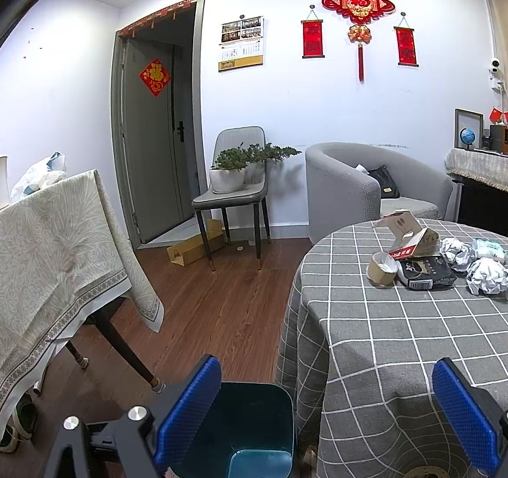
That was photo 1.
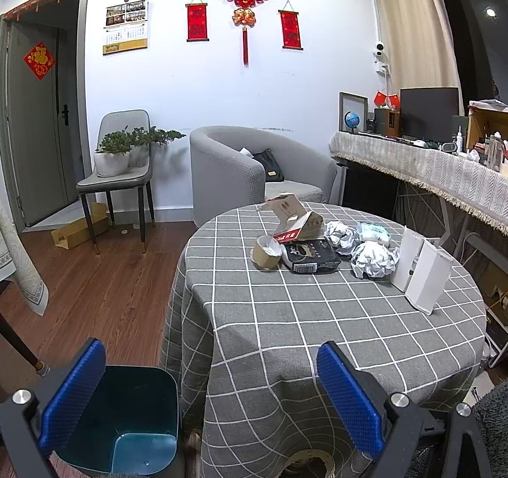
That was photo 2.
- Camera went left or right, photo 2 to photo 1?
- Left.
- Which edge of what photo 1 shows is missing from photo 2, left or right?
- Left.
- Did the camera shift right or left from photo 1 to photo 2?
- Right.
